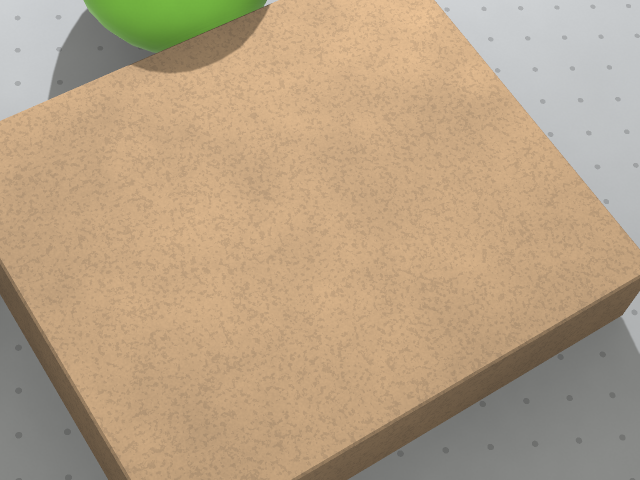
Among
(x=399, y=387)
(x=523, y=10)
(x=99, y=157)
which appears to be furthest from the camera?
(x=523, y=10)

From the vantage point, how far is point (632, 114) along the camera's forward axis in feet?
1.64

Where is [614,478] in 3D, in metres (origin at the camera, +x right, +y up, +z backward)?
(0.097, -0.079, -0.426)

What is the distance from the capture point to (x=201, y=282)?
403 millimetres

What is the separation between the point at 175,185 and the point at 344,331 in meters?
0.07

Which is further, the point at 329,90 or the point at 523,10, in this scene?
the point at 523,10

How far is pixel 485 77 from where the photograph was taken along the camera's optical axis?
45.4cm

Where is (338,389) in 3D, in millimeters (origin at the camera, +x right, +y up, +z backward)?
(6, -45, -390)

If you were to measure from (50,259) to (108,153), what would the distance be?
0.04 metres

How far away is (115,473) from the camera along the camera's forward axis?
15.17 inches

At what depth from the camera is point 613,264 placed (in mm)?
422

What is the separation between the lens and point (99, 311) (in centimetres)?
39.4

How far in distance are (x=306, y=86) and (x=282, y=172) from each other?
3.6 cm

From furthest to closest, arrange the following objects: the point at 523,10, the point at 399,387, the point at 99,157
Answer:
the point at 523,10 > the point at 99,157 > the point at 399,387

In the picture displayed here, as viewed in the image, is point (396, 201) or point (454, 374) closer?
point (454, 374)

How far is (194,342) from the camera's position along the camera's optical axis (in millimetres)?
392

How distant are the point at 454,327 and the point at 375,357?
0.091 feet

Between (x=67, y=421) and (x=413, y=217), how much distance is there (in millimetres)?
130

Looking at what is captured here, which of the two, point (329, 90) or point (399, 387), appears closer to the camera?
point (399, 387)

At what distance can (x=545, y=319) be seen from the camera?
410 mm

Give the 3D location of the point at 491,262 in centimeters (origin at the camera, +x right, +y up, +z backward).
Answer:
(5.6, -0.7, -41.8)

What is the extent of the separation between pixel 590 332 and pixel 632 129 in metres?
0.09

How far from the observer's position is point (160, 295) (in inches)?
15.70
